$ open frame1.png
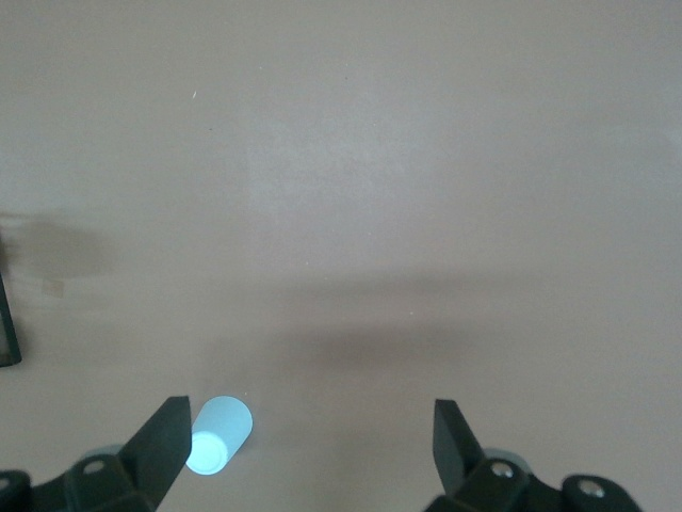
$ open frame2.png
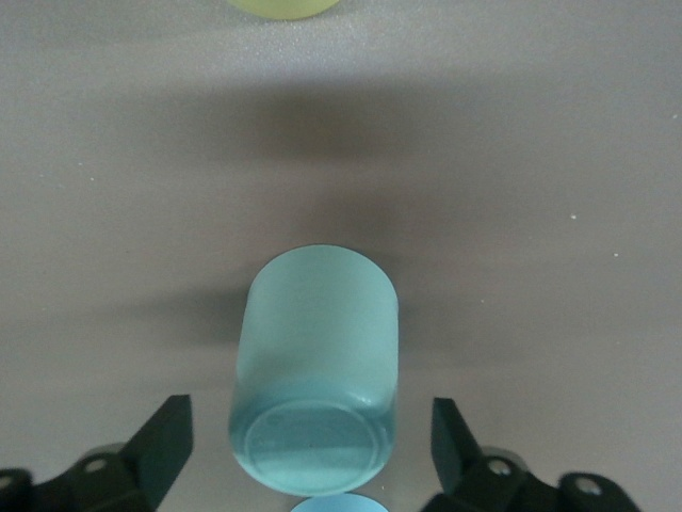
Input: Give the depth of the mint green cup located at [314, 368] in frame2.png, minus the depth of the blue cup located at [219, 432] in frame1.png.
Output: -37.4 cm
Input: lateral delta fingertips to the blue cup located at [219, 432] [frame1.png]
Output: 13.9 cm to the left
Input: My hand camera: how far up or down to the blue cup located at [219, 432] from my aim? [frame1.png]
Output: 19.3 cm down
